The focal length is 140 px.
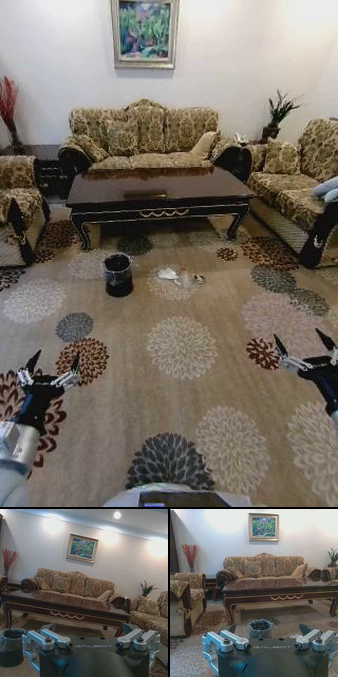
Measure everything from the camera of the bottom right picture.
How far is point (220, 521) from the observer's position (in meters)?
3.465

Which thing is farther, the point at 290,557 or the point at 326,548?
the point at 326,548

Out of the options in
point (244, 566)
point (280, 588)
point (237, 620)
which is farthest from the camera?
point (244, 566)

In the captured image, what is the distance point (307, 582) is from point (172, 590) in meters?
1.822

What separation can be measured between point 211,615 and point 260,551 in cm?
225.9

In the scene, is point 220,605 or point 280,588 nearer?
point 280,588

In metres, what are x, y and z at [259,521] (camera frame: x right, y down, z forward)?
(0.142, -1.832, 3.553)

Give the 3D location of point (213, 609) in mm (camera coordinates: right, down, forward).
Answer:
(-747, 300, 2574)

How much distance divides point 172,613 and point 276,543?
3.090 meters

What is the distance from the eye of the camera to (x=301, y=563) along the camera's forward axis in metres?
3.575

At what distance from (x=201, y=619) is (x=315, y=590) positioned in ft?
5.666

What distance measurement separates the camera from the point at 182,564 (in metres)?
3.577

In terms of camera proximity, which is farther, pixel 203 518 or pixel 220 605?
pixel 203 518

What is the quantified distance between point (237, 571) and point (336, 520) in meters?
3.177

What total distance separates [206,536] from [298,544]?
2.441 m

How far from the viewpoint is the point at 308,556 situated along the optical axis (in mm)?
3902

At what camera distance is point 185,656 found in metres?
1.304

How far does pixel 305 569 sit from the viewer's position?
320.3 centimetres

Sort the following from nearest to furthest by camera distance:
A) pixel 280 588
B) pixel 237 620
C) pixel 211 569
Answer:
pixel 280 588 → pixel 237 620 → pixel 211 569

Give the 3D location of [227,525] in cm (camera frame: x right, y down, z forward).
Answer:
(-65.0, -169.9, 350.1)

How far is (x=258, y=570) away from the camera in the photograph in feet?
11.092

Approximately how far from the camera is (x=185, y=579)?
2.214m

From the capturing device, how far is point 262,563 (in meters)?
3.496
